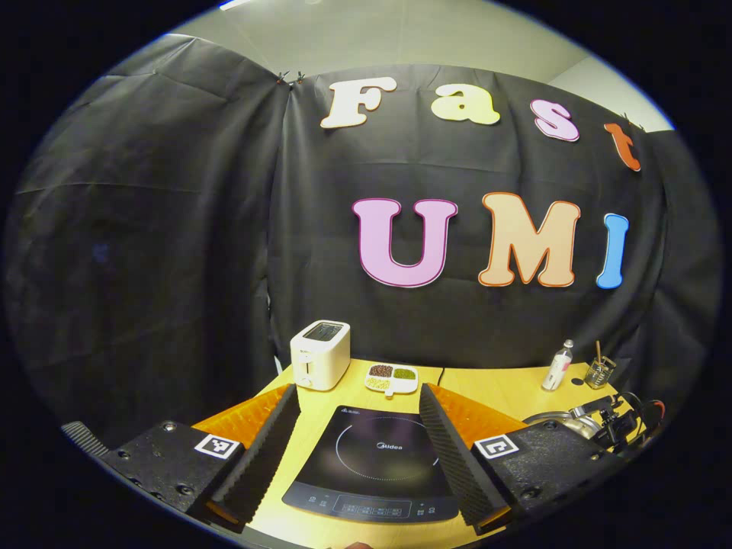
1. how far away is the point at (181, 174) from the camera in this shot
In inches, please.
Around 17.6 in.
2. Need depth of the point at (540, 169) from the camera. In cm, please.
I'd estimate 56.8 cm.
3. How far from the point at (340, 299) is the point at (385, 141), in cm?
Close to 62.4 cm.
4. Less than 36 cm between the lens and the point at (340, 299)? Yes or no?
no
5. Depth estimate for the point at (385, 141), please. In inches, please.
Somewhere near 27.5 in.
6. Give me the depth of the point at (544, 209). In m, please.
That's 0.584 m.
